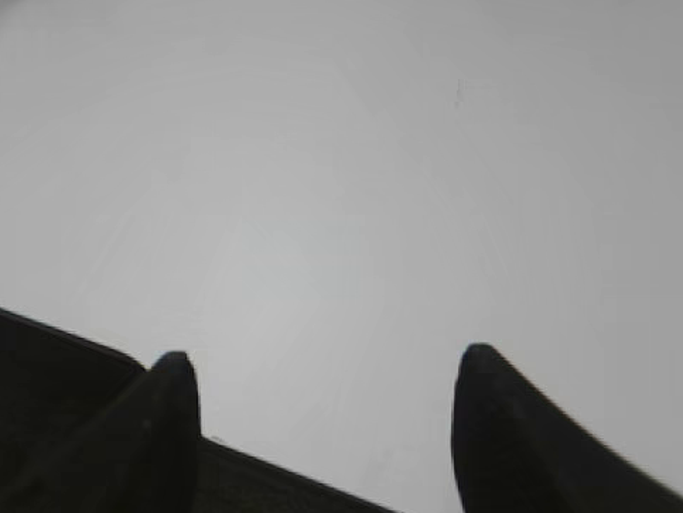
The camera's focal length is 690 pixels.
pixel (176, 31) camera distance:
43 cm
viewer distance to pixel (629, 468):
8 cm
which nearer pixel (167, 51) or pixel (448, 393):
pixel (448, 393)
